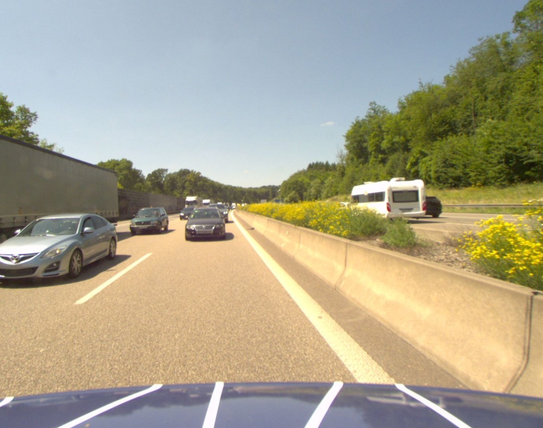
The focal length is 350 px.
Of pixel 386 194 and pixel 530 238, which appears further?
pixel 386 194

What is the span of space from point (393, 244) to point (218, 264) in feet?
15.9

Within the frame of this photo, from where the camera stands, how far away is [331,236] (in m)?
8.23

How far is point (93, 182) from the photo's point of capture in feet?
58.7

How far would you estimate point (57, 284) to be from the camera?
7202 millimetres

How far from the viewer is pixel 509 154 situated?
38.3m

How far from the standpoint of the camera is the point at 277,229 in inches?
528

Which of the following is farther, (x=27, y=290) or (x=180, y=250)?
(x=180, y=250)

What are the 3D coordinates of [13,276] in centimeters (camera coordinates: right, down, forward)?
(-515, 125, 630)

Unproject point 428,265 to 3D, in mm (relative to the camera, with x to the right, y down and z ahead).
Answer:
(2261, 767, 5688)

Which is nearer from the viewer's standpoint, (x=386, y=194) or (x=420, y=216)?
(x=420, y=216)

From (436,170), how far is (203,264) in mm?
46793

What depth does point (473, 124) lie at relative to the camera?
55.8 meters

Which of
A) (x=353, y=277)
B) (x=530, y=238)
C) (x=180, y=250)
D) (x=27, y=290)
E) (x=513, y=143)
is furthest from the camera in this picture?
(x=513, y=143)

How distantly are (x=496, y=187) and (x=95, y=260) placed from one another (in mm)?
42130

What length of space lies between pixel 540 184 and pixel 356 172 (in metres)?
45.8

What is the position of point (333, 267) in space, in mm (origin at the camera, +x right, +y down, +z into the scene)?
(1055, 983, 6690)

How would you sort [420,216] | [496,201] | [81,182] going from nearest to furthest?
[81,182] < [420,216] < [496,201]

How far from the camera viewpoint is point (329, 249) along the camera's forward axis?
701cm

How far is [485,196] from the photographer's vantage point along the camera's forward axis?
3873cm

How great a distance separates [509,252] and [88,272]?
28.9ft

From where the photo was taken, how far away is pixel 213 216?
16.8 metres

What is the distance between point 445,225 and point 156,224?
1562 cm
